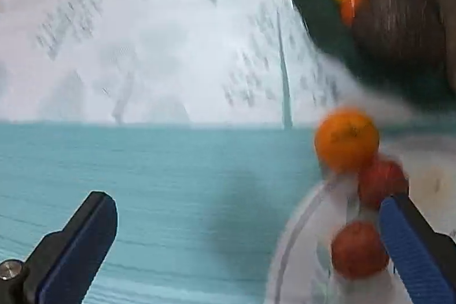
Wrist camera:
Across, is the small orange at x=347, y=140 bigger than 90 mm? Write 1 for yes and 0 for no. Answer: 0
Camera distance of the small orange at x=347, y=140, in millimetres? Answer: 194
